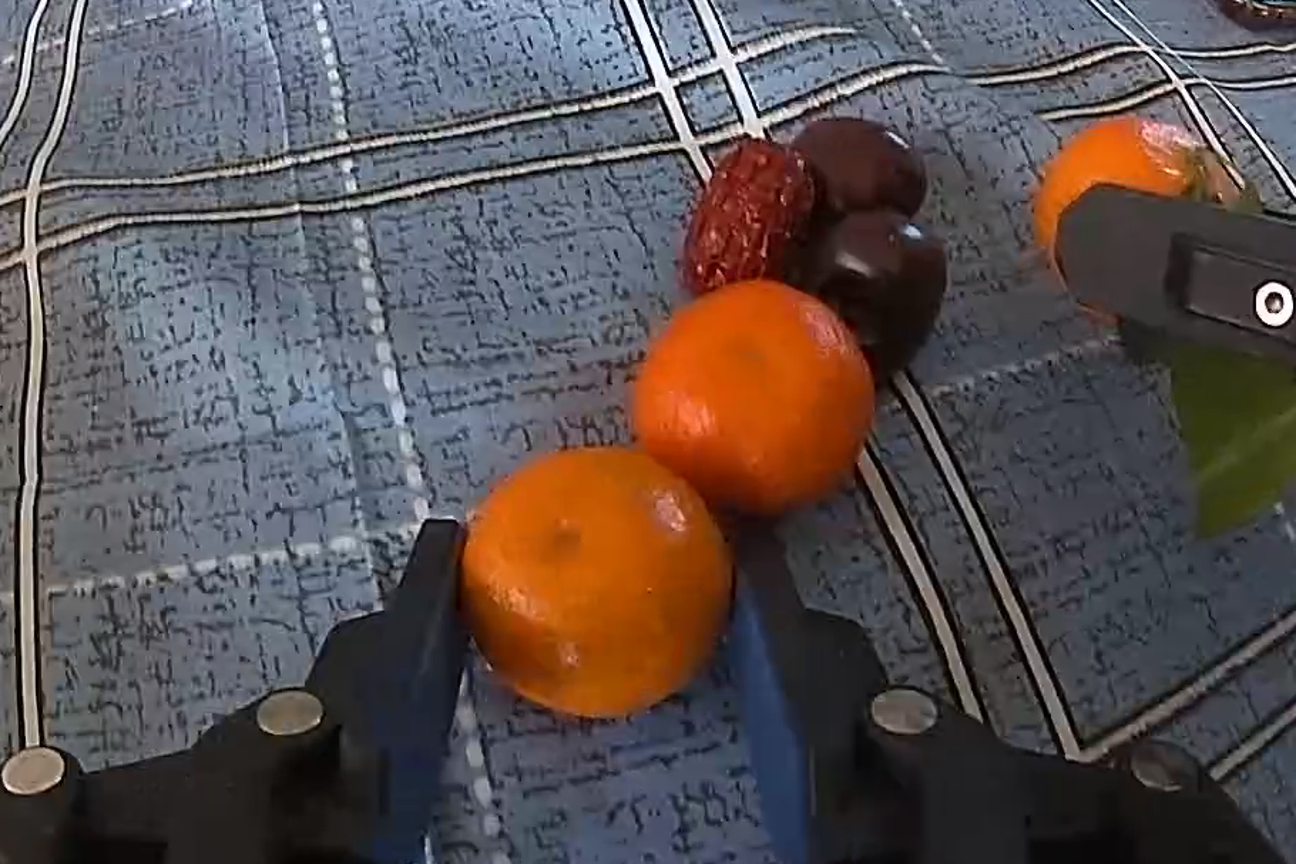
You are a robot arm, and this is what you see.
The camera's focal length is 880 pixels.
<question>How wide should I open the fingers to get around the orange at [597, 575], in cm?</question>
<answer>3.3 cm</answer>
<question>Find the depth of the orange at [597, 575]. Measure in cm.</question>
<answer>10.0 cm</answer>
